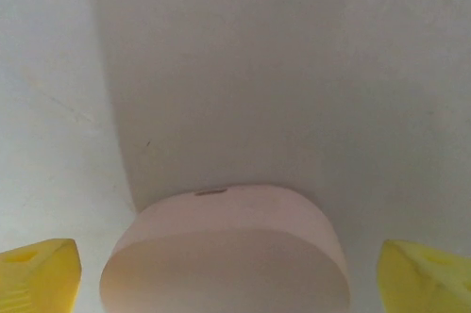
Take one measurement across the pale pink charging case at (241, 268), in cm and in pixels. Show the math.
Real size ~ 5.4 cm
Edges: (104, 268), (346, 268)
Size in the image = 346 - 104 = 242 px
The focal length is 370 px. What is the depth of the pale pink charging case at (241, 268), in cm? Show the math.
Depth = focal length * real size / size in the image = 370 * 5.4 / 242 = 8.3 cm
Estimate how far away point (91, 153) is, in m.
0.104
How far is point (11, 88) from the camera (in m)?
0.100
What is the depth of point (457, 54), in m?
0.082
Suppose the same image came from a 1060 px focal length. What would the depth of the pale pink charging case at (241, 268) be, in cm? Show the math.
Depth = focal length * real size / size in the image = 1060 * 5.4 / 242 = 23.7 cm
